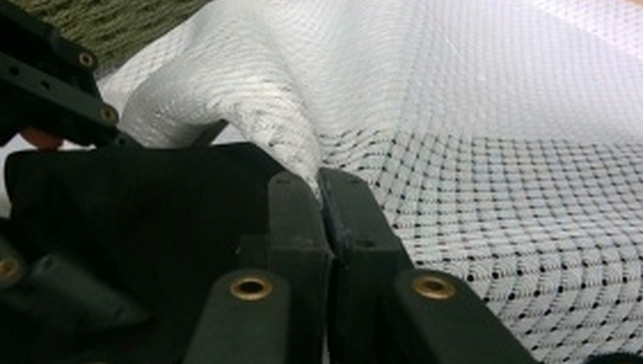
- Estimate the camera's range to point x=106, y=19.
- Approximately 27.8 centimetres.
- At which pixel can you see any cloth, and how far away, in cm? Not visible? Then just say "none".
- x=131, y=216, 16.8 centimetres
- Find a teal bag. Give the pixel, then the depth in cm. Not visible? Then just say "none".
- none
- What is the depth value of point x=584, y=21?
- Approximately 35.4 centimetres.
